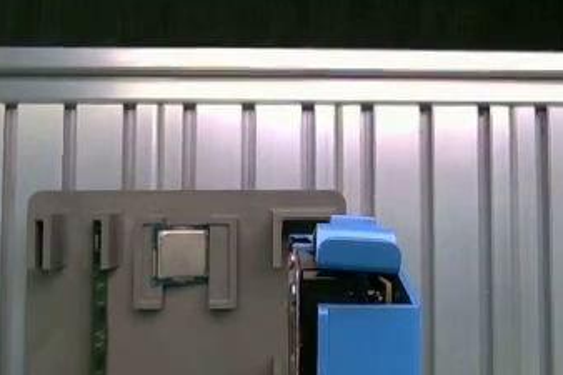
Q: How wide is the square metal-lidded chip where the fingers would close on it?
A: roughly 3.1 cm
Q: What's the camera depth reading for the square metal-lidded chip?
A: roughly 41.4 cm
